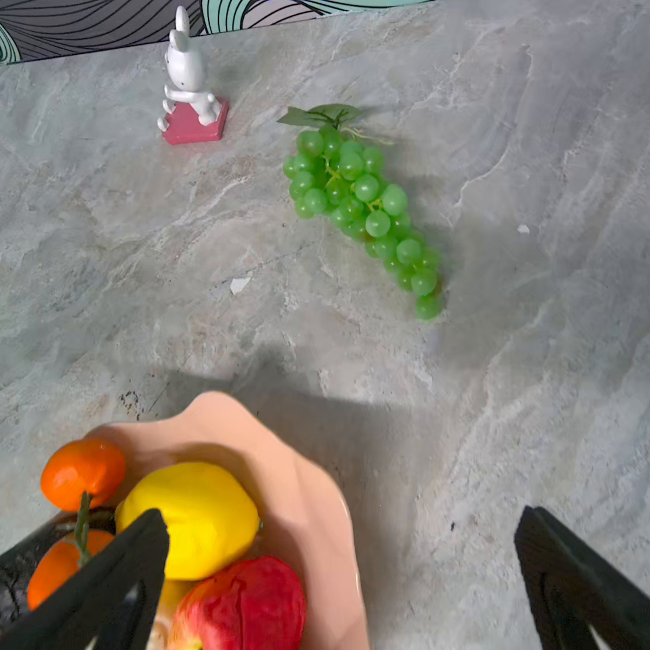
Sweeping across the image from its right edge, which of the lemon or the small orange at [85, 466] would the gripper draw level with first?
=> the lemon
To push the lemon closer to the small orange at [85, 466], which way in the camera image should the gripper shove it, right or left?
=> left
